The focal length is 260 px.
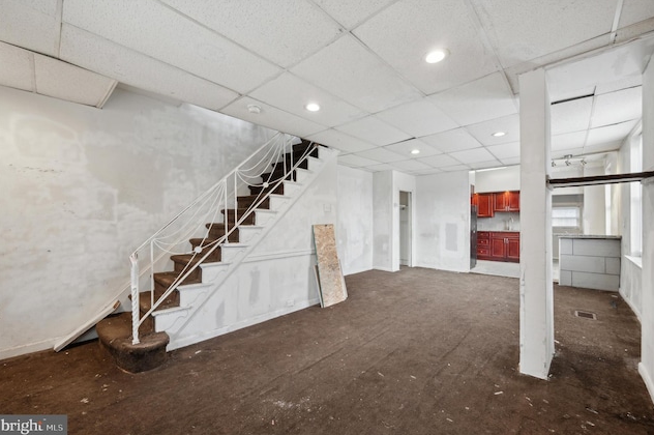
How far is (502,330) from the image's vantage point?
3406 mm

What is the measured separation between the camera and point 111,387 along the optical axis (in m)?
2.28

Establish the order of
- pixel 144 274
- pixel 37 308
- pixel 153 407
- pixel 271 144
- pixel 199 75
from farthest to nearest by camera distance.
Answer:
pixel 271 144
pixel 144 274
pixel 37 308
pixel 199 75
pixel 153 407

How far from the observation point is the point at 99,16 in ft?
5.59

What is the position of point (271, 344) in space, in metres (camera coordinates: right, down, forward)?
(-0.65, 1.49, 3.09)

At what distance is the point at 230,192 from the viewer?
4578 millimetres

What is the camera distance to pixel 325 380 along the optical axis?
2385mm

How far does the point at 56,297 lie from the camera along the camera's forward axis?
300cm

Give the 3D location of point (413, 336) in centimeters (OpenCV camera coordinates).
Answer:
(108, 148, 329)

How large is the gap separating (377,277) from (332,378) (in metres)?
4.26

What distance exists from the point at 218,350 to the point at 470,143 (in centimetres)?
487

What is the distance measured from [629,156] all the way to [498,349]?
3.95m

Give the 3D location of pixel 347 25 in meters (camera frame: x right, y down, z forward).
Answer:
(0.14, -1.31, 1.80)

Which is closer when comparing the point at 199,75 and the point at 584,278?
the point at 199,75

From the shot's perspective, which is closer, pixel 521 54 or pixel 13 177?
pixel 521 54

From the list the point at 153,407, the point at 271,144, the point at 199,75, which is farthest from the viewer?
the point at 271,144

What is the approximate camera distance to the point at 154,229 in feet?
12.1

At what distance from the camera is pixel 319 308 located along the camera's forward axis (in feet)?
14.3

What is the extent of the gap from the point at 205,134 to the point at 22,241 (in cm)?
250

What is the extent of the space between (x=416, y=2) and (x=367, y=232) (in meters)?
6.07

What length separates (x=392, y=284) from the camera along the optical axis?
5828mm

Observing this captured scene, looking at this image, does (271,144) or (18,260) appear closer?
(18,260)

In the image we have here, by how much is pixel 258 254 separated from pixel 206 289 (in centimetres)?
81
